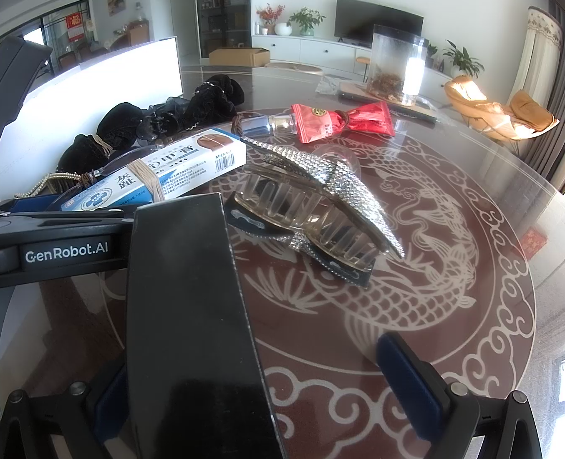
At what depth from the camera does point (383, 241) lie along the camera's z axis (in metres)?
0.118

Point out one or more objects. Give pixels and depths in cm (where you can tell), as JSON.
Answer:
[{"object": "red-wrapped bottle", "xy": [329, 124], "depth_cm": 23.8}, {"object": "black flat box", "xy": [195, 348], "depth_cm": 6.7}, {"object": "round glass-topped table", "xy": [450, 306]}]

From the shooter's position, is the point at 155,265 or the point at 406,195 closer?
the point at 155,265

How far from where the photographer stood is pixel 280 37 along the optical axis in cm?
224.5

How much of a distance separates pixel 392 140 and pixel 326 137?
0.082 metres

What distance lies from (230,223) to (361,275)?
7.5cm

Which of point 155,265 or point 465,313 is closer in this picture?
point 155,265

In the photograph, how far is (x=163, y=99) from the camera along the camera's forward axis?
31.6 cm

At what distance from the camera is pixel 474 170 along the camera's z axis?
0.825 ft

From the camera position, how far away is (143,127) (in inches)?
8.73

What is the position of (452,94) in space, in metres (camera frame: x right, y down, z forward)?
(1.266, -1.041, 1.430)

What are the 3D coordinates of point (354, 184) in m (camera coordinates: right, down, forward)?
(0.034, -0.022, 0.118)

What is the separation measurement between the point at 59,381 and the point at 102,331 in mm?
43

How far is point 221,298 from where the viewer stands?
7.9 cm

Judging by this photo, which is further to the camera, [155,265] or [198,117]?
[198,117]

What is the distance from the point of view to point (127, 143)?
22.3cm

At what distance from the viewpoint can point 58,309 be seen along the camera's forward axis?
0.361ft

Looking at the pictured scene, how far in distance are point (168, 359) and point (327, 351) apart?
2.93 inches
